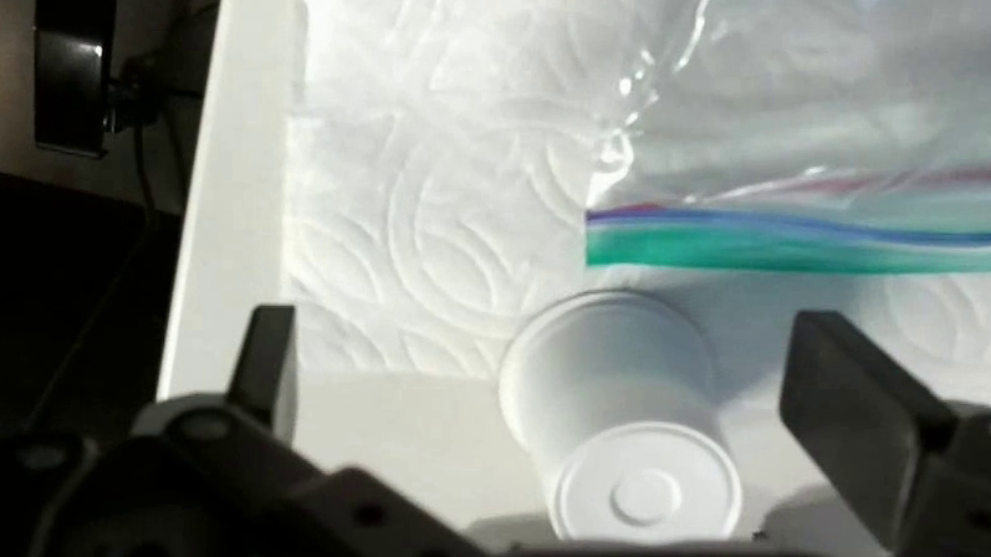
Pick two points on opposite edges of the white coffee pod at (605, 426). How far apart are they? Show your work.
Physical size ≈ 4.4 cm
Opposite edges: (520, 446), (715, 401)
Size in the image = √((715 − 520)² + (446 − 401)²) = 200 px
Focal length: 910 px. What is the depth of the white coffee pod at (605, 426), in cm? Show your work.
Depth = focal length × physical size / size in the image = 910 × 4.4 / 200 = 20.0 cm
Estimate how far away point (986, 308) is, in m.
0.212
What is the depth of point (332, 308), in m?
0.225
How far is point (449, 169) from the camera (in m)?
0.212
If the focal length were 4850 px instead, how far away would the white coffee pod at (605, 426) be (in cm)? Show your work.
Depth = focal length × physical size / size in the image = 4850 × 4.4 / 200 = 106.7 cm
